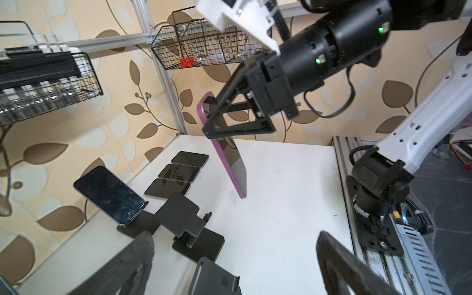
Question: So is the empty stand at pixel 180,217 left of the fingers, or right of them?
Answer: left

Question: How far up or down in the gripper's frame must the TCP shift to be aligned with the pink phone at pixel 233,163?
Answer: down by 3.4 cm

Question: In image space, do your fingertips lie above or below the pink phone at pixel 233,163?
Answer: below

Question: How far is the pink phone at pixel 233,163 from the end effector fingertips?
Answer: about 13.7 cm

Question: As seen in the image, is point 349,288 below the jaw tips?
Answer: yes

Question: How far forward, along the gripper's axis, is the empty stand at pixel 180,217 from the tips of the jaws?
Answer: about 18.5 cm

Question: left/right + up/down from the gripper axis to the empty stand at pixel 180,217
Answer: left by 11.2 cm, down by 18.8 cm

